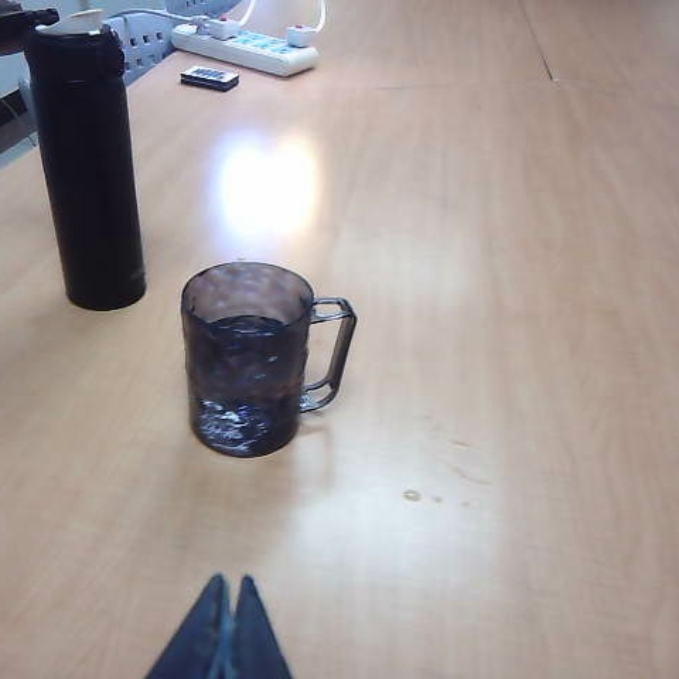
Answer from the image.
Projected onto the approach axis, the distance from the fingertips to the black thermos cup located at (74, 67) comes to 37 cm.
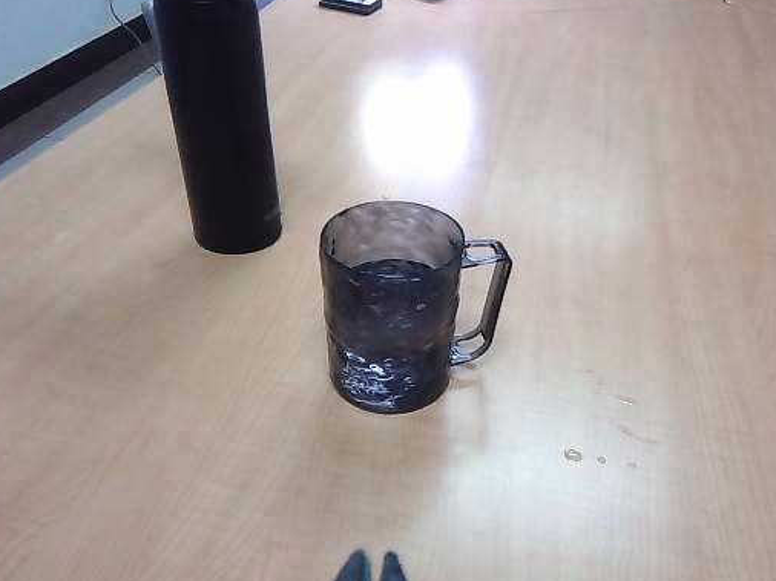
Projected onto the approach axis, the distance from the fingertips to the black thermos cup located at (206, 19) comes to 37 cm.
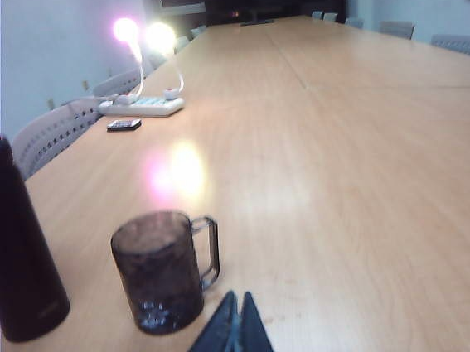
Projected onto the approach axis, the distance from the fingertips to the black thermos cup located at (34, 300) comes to 20 cm.
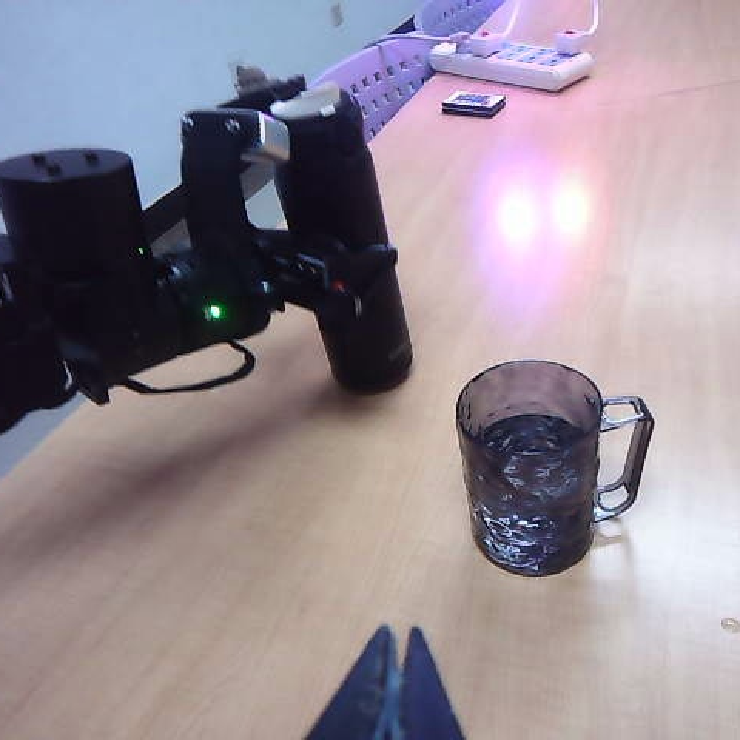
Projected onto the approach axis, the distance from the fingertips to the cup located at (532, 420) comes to 28 cm.
